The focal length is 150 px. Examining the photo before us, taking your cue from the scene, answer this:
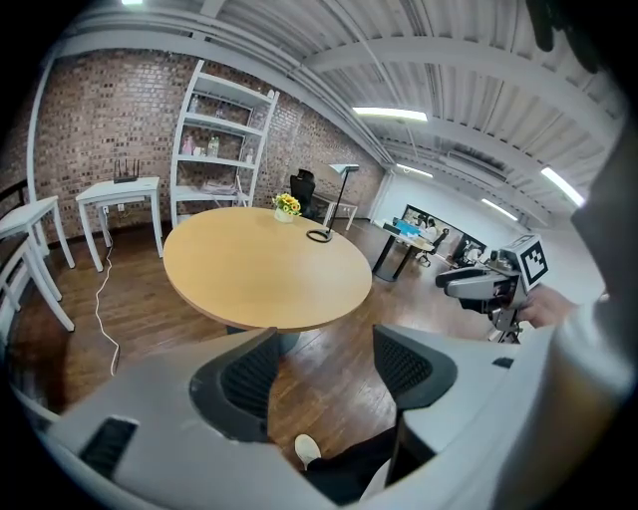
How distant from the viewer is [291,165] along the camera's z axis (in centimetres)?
289.2

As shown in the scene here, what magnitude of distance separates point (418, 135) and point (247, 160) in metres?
3.946

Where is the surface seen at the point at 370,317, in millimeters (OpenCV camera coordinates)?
(560, 724, 1601)

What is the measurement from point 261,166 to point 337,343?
298.2 cm

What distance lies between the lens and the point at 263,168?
2.502m

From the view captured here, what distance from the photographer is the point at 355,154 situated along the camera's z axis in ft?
13.398

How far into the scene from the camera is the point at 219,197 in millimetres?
1643

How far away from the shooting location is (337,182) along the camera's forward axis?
4.178 m

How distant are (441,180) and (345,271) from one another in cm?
622.5

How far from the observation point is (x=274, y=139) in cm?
232.5

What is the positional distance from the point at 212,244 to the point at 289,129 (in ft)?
9.814

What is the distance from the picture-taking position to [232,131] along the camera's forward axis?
1723mm

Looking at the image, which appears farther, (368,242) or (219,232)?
(368,242)

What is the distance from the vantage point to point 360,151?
414.8cm

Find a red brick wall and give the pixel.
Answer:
[101,121]

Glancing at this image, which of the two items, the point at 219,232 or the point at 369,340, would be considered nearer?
the point at 219,232

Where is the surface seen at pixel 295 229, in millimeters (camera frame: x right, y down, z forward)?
(-171, -163, 988)
